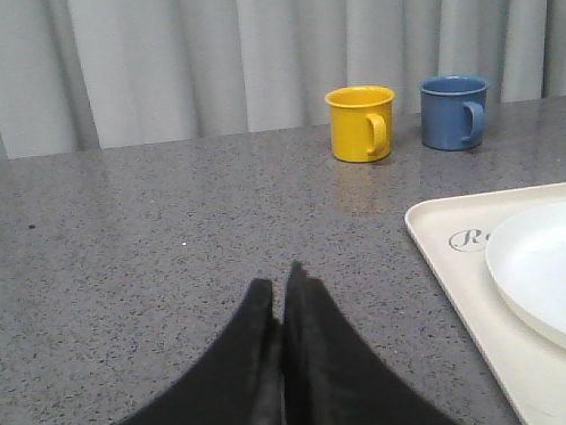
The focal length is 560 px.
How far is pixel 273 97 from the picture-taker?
72.1 cm

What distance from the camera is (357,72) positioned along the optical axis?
71.7 centimetres

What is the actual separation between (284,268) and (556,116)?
448 millimetres

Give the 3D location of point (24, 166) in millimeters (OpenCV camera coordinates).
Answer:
(-321, -57, 700)

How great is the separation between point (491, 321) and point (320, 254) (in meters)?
0.141

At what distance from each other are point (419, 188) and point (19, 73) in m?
0.493

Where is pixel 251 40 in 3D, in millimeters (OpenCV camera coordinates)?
(-39, -212, 683)

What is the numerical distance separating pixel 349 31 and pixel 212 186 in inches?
10.85

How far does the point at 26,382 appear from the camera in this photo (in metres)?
0.351

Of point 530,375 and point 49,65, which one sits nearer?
point 530,375

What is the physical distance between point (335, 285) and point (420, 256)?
2.93 inches

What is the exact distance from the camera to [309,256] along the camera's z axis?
0.448 metres

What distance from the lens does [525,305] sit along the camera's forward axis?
1.105 ft

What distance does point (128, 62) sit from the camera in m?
0.684

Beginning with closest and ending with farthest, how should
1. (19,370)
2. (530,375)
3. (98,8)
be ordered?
(530,375)
(19,370)
(98,8)

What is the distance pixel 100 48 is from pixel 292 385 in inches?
25.79

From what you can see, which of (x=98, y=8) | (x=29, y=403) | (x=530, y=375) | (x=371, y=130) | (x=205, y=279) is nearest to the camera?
(x=530, y=375)

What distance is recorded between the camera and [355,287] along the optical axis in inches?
15.91

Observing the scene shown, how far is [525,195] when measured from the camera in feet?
1.609

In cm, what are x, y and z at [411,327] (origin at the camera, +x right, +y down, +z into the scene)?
(8.2, 7.3, 36.0)

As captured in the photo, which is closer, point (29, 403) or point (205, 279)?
point (29, 403)

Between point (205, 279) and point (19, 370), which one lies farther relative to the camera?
point (205, 279)

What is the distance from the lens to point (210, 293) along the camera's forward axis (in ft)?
1.360
